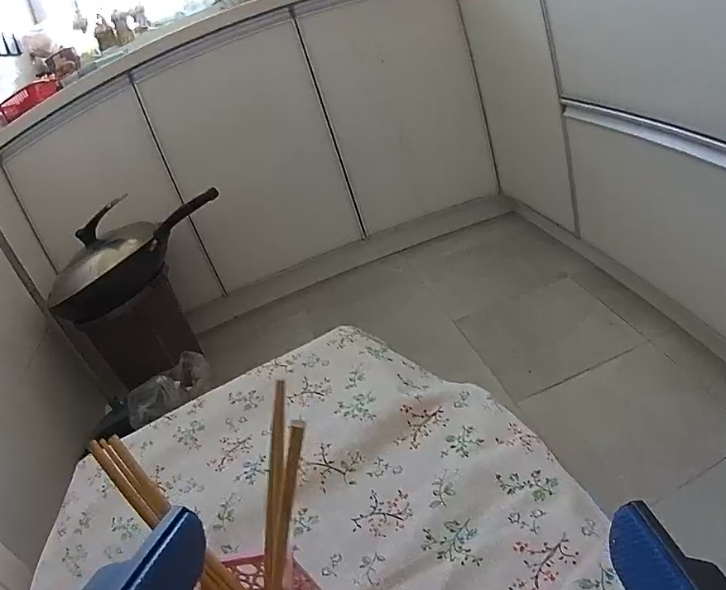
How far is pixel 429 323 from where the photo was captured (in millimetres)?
1123

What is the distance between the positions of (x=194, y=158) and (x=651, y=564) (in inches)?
49.39

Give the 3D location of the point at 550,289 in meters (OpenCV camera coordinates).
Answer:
(0.419, -0.020, 1.092)

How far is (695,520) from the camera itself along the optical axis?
529 mm

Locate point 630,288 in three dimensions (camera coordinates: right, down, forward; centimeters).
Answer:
(56.9, -2.9, 98.9)

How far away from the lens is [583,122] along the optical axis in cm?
87.4

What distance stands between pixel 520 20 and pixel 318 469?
3.079 ft

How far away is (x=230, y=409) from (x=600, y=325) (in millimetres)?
722

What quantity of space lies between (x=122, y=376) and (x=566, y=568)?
3.499ft

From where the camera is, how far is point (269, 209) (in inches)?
50.52

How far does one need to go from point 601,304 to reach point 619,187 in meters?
0.269

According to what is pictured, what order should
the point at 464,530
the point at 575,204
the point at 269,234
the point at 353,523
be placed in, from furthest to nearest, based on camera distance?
1. the point at 269,234
2. the point at 575,204
3. the point at 353,523
4. the point at 464,530

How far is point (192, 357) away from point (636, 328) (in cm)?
93.5

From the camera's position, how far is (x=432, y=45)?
1.179 metres

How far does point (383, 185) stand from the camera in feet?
4.354

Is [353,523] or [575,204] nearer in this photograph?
[353,523]

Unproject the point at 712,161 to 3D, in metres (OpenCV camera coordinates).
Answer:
(0.479, -0.208, 0.579)

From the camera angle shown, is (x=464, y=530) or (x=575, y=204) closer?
(x=464, y=530)

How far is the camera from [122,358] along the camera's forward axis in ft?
3.478

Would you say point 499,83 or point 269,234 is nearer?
point 499,83

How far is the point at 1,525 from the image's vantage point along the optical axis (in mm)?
625

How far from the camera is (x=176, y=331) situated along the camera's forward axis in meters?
1.113

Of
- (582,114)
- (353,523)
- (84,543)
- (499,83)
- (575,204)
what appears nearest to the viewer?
(353,523)
